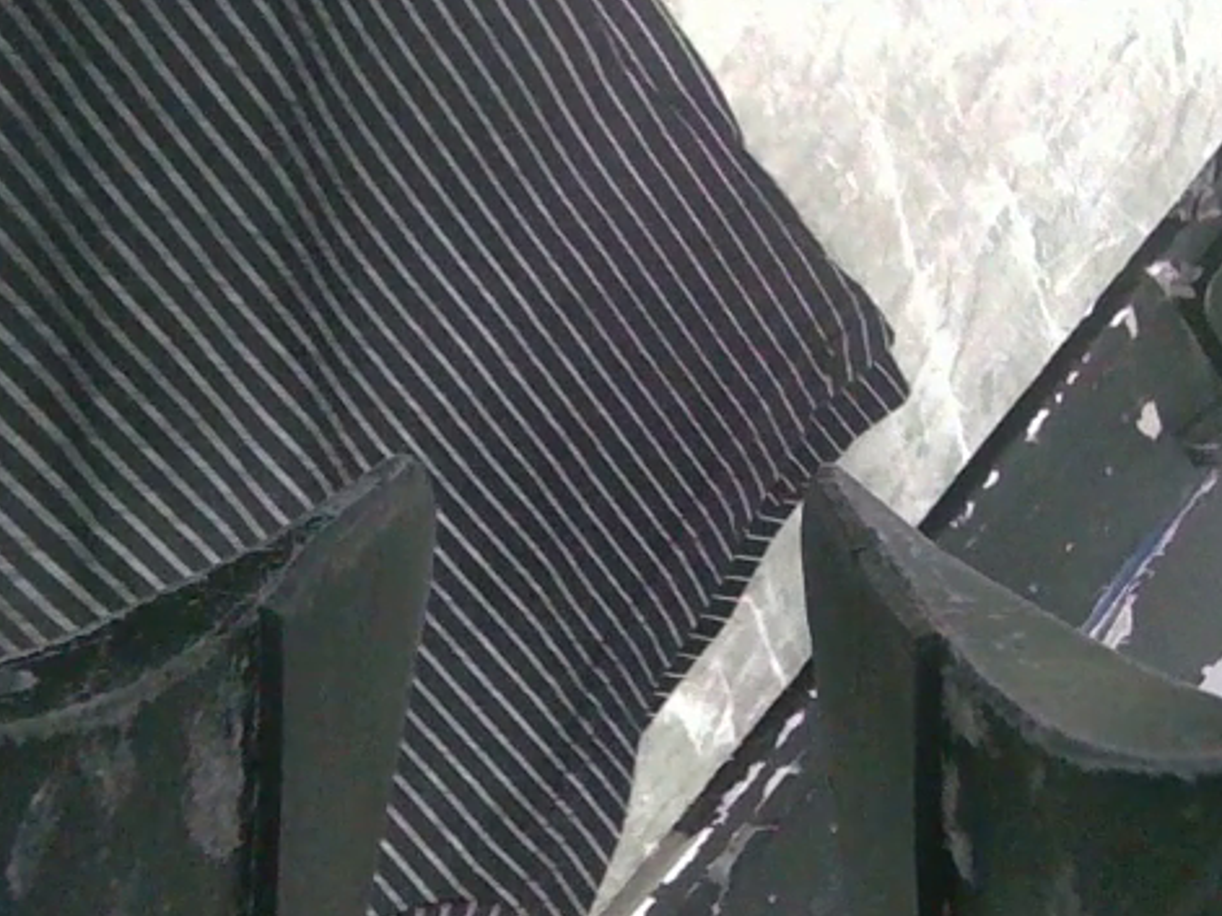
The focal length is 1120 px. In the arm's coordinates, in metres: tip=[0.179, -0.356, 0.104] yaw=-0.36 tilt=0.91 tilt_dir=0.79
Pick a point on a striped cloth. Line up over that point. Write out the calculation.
Striped cloth: at (162, 169)
Where the gripper would land: (430, 399)
Error right in the image ≈ -0.049 m
Error up in the image ≈ 0.043 m
Image right, in the arm's axes = (cos(yaw), sin(yaw)) = (cos(-0.36), sin(-0.36)) = (0.936, -0.352)
Image up, in the arm's axes = (-sin(yaw), cos(yaw)) = (0.352, 0.936)
Move = error right · image right + error up · image up = -0.049 · (0.936, -0.352) + 0.043 · (0.352, 0.936) = (-0.031, 0.057) m
New position = tip + move = (0.179, -0.356) + (-0.031, 0.057) = (0.148, -0.299) m
Distance to move = √((-0.031)² + 0.057²) = 0.065 m
Lined up before the move (within 0.02 m)? 0.065 ≥ 0.02, so no
